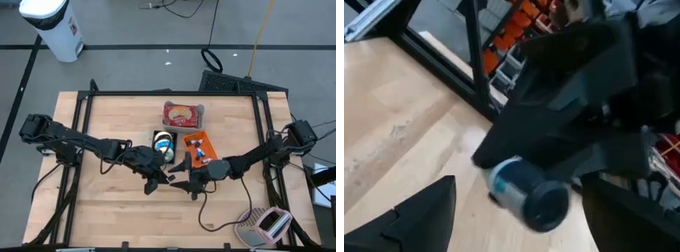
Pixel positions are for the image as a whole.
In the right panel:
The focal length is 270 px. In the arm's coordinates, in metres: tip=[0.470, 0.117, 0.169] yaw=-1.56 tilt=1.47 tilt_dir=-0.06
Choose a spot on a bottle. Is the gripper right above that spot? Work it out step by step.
Bottle: pixel (526, 192)
Spot straight below the gripper: (518, 186)
Error right in the picture ≈ -0.007 m, after correcting for the viewing angle (in raw pixels, the point is right of the landing spot)
Error up in the picture ≈ -0.021 m
Picture right, in the arm's axes = (cos(yaw), sin(yaw)) = (cos(-1.56), sin(-1.56)) = (0.011, -1.000)
Picture up, in the arm's axes = (-sin(yaw), cos(yaw)) = (1.000, 0.011)
Move = error right · picture right + error up · picture up = -0.007 · (0.011, -1.000) + (-0.021) · (1.000, 0.011) = (-0.021, 0.007) m
Goal = tip + move = (0.470, 0.117) + (-0.021, 0.007) = (0.449, 0.124) m
Distance to move = √((-0.021)² + 0.007²) = 0.022 m
Lined up (within 0.02 m)? 0.022 ≥ 0.02, so no
